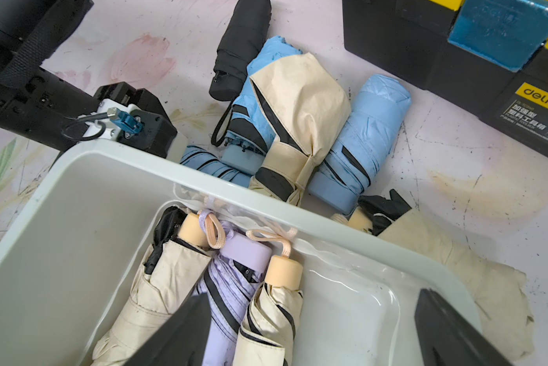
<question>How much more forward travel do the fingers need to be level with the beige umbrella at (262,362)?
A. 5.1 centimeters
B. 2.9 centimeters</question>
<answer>A</answer>
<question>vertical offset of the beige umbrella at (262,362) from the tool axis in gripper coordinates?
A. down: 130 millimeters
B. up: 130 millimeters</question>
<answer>A</answer>
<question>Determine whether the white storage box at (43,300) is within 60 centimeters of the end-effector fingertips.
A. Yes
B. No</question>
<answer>A</answer>
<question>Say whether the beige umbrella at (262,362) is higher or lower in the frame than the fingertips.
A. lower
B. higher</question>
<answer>A</answer>
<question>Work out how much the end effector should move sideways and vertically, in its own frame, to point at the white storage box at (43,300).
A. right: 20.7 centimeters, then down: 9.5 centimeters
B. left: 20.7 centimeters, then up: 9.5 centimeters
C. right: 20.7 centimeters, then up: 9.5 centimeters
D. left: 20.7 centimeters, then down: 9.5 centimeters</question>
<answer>D</answer>
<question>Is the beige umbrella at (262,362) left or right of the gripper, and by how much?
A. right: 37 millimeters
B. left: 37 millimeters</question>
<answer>B</answer>
